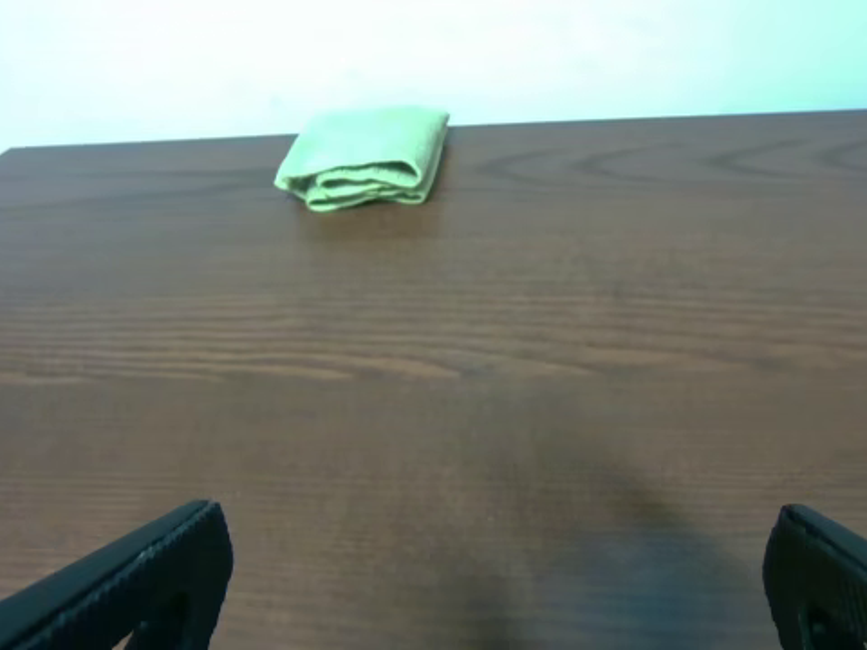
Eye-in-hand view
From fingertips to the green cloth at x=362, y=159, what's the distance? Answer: My estimate: 40.5 cm.
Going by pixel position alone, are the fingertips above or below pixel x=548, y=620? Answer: The fingertips appear above pixel x=548, y=620 in the image.
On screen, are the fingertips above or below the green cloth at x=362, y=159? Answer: In the photo, the fingertips are below the green cloth at x=362, y=159.
